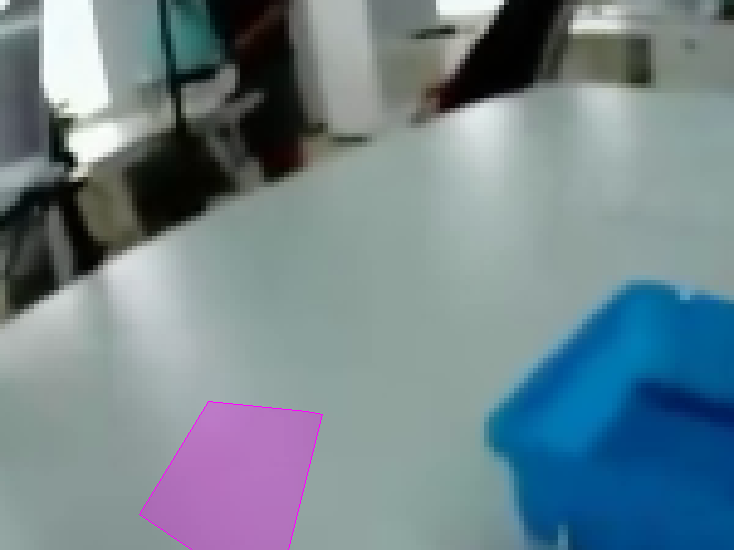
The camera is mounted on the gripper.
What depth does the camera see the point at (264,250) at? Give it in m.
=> 0.56
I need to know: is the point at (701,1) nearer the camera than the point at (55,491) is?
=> no
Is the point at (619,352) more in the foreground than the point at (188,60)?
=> yes
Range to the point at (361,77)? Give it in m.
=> 3.94
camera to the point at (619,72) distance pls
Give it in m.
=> 3.40
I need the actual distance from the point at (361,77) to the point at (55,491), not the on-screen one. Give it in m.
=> 3.91
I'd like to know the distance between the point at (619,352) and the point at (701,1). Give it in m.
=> 5.27
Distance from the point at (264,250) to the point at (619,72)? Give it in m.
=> 3.50
